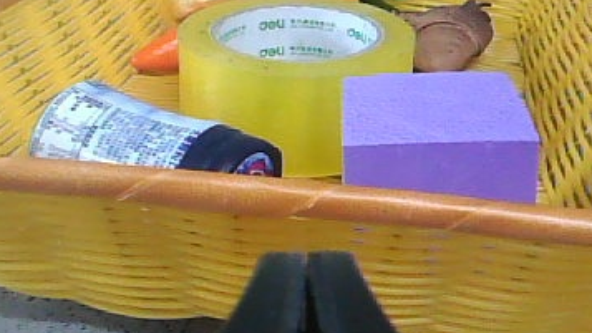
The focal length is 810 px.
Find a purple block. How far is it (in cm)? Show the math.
Location: (440, 131)
Edges: (344, 126), (538, 139)
Apparent size = sqrt((538 - 344)**2 + (139 - 126)**2) = 194 px
Physical size ~ 6.1 cm
Distance = focal length * physical size / apparent size = 810 * 6.1 / 194 = 25.5 cm
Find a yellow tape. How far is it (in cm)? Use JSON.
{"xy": [267, 65], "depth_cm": 33.7}
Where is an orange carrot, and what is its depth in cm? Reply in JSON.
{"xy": [156, 58], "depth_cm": 44.0}
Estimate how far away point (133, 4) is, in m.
0.471
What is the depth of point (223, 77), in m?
0.340
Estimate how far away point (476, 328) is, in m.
0.250
